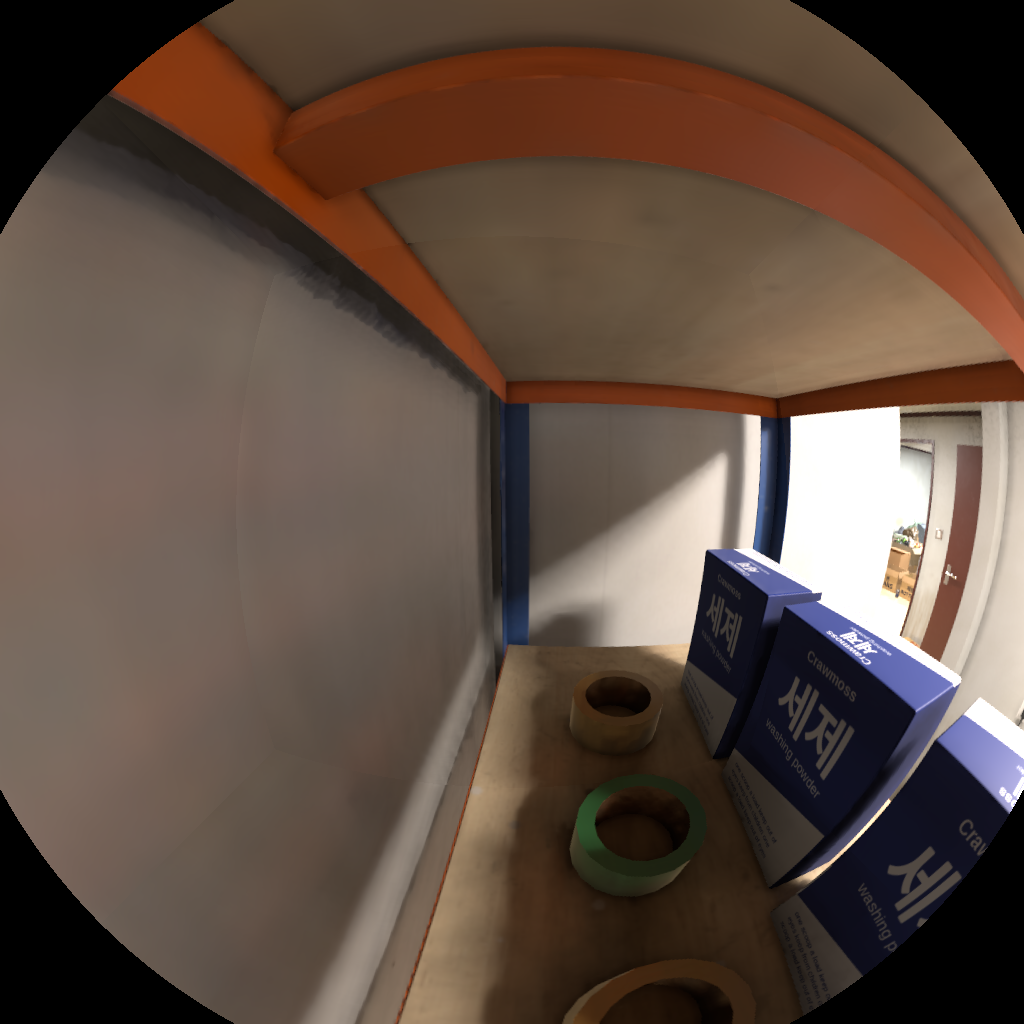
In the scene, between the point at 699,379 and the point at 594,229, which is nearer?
the point at 594,229

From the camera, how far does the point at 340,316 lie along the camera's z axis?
14.1 centimetres

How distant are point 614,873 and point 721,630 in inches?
10.31

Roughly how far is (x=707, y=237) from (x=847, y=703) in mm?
268

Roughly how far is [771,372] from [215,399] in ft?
1.547

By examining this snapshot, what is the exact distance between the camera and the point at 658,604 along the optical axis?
0.575 meters

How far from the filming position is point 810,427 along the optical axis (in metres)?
0.483

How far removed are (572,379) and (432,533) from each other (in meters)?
0.307

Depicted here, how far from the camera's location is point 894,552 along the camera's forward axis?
3.110m

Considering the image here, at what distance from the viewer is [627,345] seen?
0.296 metres

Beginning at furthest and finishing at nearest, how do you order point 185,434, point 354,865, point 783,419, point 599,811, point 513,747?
point 783,419 > point 513,747 > point 599,811 > point 354,865 > point 185,434

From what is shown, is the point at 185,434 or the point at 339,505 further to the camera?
the point at 339,505

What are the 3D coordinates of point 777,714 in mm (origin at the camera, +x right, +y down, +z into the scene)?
(210, 160, 188)

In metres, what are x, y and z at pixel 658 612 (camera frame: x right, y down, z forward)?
(0.264, 0.181, 0.577)

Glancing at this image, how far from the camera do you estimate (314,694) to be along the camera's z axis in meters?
0.127

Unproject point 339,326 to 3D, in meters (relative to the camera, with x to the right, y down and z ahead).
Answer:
(-0.085, -0.092, 0.142)

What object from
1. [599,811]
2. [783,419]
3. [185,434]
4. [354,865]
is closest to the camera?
[185,434]

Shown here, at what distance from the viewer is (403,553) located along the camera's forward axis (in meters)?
0.236

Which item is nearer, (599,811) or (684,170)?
(684,170)

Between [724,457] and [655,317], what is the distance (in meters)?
0.397

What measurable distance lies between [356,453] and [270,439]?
6.5 centimetres

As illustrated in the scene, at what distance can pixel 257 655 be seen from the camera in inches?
3.81

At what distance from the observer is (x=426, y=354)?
264 mm
